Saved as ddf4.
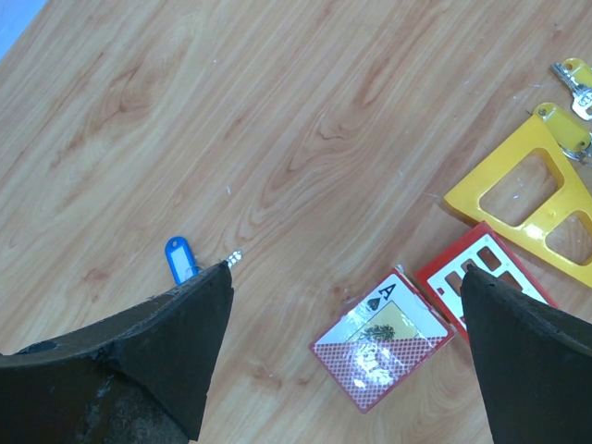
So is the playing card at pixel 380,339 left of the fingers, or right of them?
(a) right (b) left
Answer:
a
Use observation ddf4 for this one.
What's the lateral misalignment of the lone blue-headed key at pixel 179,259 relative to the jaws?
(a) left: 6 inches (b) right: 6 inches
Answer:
a
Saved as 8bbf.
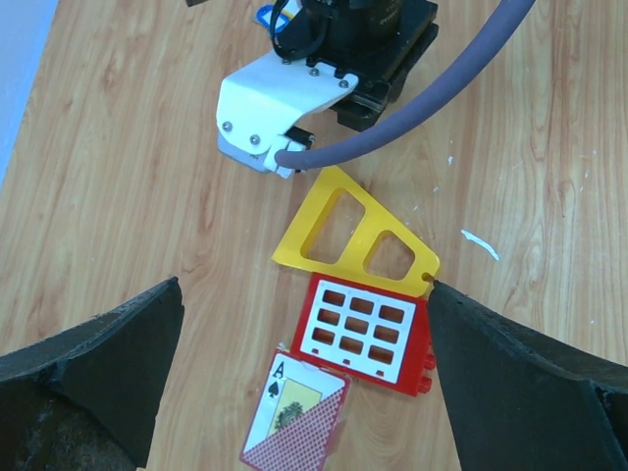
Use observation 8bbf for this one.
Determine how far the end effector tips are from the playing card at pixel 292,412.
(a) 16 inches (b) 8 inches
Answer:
b
